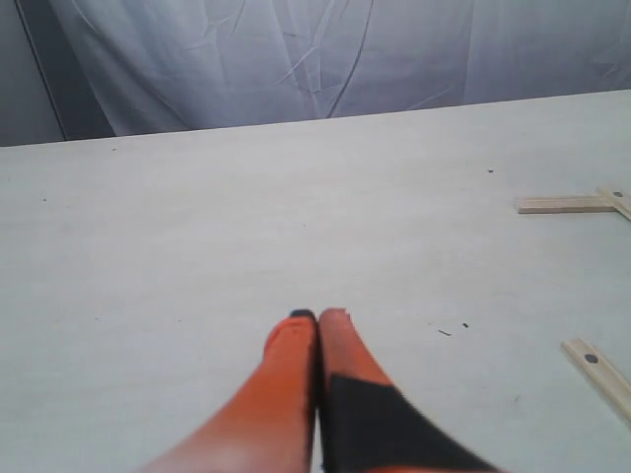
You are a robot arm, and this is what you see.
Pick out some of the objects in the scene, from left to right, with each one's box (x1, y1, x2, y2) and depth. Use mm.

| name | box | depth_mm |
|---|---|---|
| wooden stick | [517, 196, 616, 214] | 469 |
| wooden stick | [561, 339, 631, 426] | 310 |

